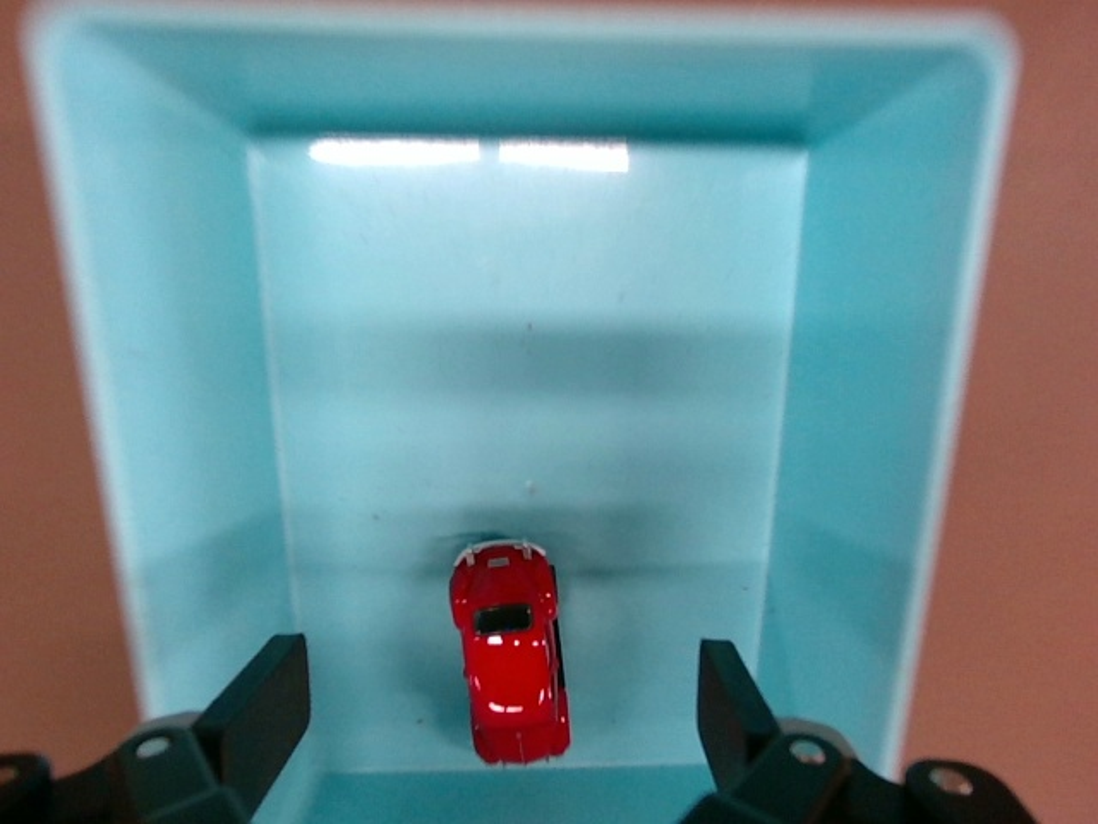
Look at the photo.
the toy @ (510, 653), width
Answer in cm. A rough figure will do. 4 cm.
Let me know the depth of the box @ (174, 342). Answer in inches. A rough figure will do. 8 in.
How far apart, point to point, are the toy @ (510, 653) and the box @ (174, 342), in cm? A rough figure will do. 17 cm.
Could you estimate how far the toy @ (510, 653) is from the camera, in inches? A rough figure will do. 10 in.
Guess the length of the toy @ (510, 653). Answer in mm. 95 mm.
